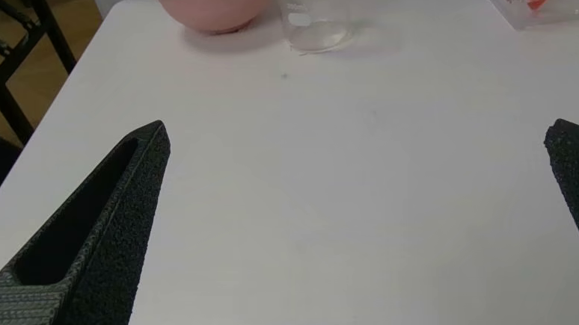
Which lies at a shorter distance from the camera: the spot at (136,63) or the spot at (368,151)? spot at (368,151)
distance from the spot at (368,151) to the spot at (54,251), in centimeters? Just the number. 31.4
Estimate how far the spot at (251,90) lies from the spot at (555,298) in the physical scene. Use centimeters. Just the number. 31.2
